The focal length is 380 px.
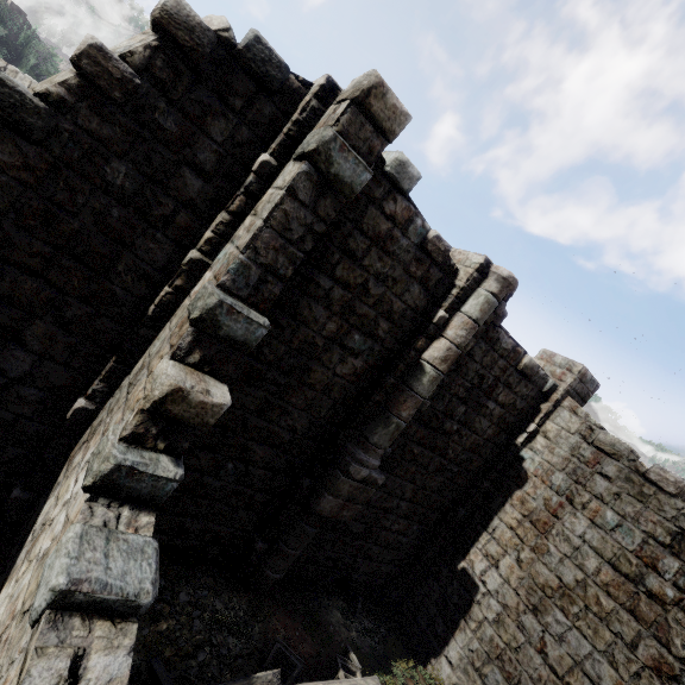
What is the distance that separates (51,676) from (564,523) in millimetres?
9618

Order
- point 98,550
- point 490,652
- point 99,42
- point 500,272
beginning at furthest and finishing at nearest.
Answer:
point 490,652 → point 500,272 → point 99,42 → point 98,550

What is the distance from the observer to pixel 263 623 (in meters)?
7.29

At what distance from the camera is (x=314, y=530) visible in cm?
790

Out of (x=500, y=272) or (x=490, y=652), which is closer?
(x=500, y=272)

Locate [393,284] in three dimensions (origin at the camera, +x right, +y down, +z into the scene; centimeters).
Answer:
(96, -110, 720)

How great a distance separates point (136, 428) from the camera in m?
4.15

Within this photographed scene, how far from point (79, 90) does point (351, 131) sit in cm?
323

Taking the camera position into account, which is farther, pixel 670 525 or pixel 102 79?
pixel 670 525

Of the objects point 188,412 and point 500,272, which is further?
point 500,272

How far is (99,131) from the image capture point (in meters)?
4.64

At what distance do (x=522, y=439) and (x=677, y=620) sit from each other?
4290 mm

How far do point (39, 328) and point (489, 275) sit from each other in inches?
298

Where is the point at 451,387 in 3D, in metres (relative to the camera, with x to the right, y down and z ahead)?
(2.52, 1.02, 8.83)

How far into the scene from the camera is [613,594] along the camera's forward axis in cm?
765

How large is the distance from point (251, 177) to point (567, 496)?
9648mm

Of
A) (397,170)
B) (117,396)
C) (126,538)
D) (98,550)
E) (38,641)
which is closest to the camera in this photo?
(38,641)

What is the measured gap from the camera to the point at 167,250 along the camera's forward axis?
541 cm

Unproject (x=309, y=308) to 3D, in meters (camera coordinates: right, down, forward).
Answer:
(-0.57, -0.60, 6.66)

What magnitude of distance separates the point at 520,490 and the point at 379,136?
29.8ft

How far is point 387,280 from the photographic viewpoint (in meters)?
7.11

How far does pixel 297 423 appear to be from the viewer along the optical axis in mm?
7438

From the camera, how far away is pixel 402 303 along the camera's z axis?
24.4 ft
